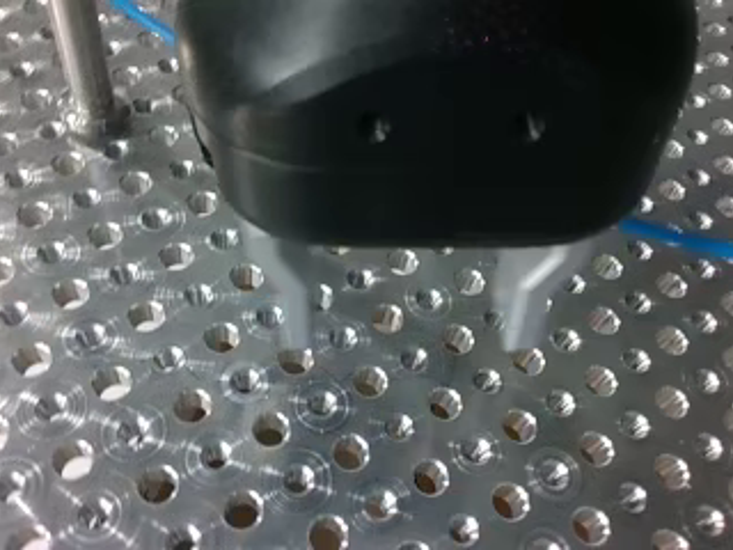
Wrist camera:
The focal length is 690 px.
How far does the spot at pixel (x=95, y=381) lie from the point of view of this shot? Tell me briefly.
The distance from the camera to the spot at pixel (x=95, y=381) is 168 mm.
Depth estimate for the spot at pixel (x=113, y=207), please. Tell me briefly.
The spot at pixel (x=113, y=207) sits 197 mm from the camera.
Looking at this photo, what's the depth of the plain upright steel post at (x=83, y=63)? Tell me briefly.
Along the camera's viewing axis, the plain upright steel post at (x=83, y=63) is 191 mm out.
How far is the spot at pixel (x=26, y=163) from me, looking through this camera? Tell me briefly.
The estimated depth of the spot at pixel (x=26, y=163) from the camera is 201 mm.
